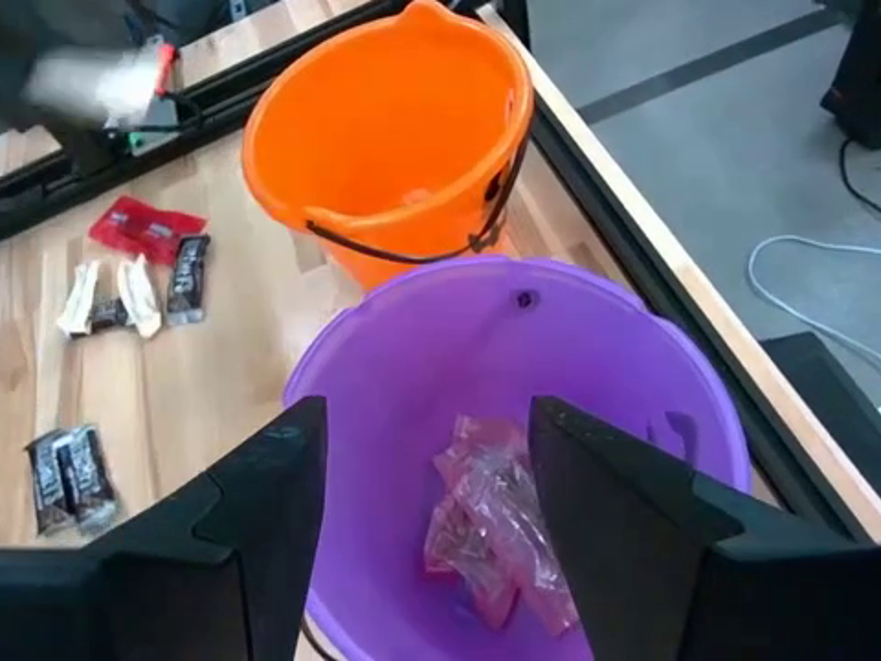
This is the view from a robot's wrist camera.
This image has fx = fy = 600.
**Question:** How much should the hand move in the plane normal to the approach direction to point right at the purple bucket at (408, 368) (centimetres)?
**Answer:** It's 0.1 centimetres right and 7.4 centimetres down in the gripper's frame.

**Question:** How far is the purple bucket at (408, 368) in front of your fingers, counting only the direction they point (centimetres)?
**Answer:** Around 19.0 centimetres to go.

